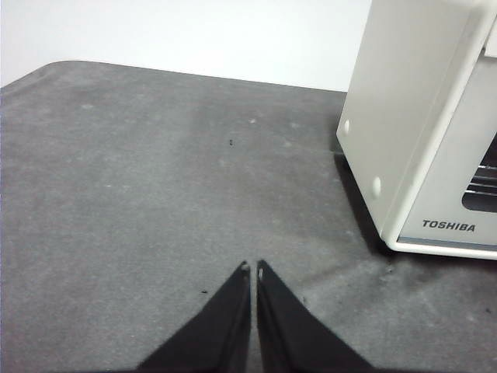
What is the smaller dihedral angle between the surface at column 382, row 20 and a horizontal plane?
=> ~90 deg
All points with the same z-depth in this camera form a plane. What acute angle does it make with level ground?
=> ~57 deg
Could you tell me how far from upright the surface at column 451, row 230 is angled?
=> ~2 deg
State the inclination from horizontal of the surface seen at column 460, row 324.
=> ~0 deg
